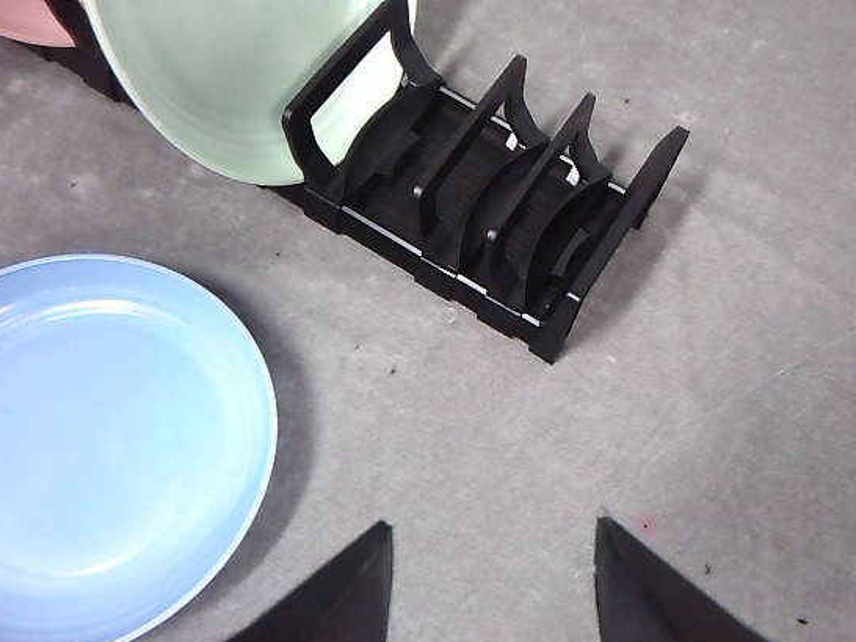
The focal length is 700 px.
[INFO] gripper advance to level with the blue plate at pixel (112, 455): 8.3 in.
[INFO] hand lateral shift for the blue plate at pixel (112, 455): 7.4 in left.
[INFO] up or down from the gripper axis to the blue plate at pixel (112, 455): Down.
